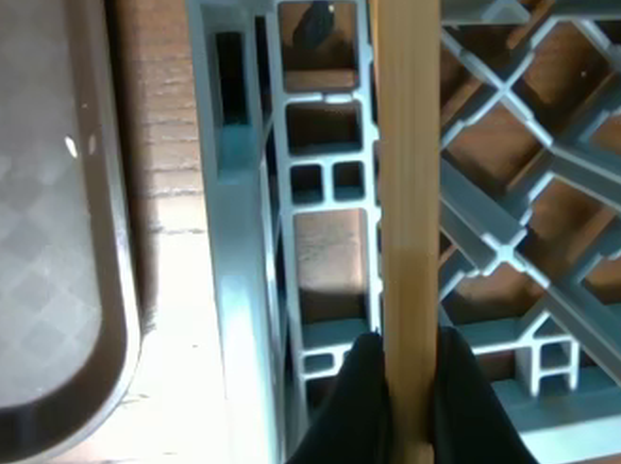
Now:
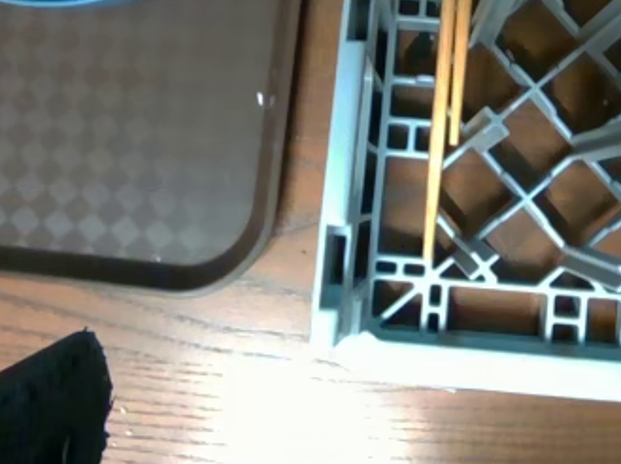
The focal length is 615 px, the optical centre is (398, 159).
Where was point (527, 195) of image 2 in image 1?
[503, 239]
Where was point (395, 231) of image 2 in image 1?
[319, 295]
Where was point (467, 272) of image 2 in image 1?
hidden
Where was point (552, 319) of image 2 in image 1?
[538, 373]
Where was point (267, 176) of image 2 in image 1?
[112, 262]
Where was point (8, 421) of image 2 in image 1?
on the gripper
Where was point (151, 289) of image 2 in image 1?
out of view
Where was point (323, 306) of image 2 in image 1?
out of view
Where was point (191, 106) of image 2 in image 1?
out of view
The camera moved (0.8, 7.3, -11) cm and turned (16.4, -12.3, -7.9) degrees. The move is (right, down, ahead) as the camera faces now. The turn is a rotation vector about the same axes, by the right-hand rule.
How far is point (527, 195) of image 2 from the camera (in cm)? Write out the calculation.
Match in image 1: (503, 239)
Lens distortion: small
Without the rotation = (503, 239) rotated by (-16.4, 12.3, 7.9) degrees = (636, 469)
Parallax in y = 469 − 195 = 274 px
Pixels from centre = 469 − 159 = 310 px
Depth = (focal length × move down − pixels from centre × move ahead) ÷ parallax = (615 × 7.3 − 310 × (-11)) ÷ 274 = (4489.5 − (-3410)) ÷ 274 = 7899.5 ÷ 274 = 28.8 cm
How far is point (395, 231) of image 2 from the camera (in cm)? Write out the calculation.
Match in image 1: (319, 295)
Lens distortion: small
Without the rotation = (319, 295) rotated by (-16.4, 12.3, 7.9) degrees = (418, 491)
Parallax in y = 491 − 231 = 260 px
Pixels from centre = 491 − 159 = 332 px
Depth = (focal length × move down − pixels from centre × move ahead) ÷ parallax = (615 × 7.3 − 332 × (-11)) ÷ 260 = (4489.5 − (-3652)) ÷ 260 = 8141.5 ÷ 260 = 31.3 cm
